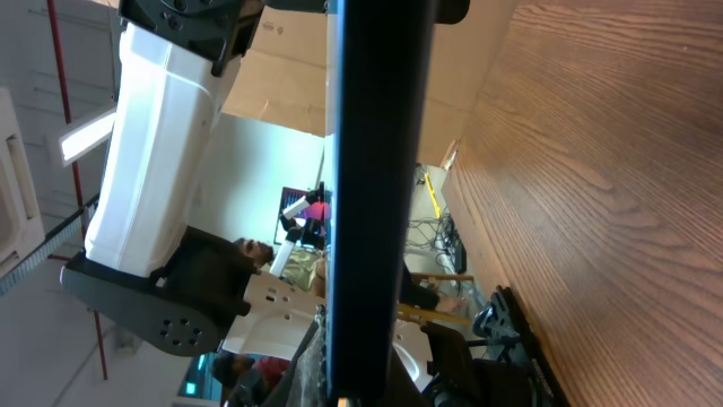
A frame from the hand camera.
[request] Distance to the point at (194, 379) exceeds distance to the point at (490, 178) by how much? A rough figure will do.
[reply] 4074 mm
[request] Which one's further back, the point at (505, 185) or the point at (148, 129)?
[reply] the point at (505, 185)
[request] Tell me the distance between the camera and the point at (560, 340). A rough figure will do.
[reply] 411 mm
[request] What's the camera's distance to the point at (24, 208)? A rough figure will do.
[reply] 2941 mm
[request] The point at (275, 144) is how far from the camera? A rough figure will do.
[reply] 3499 mm
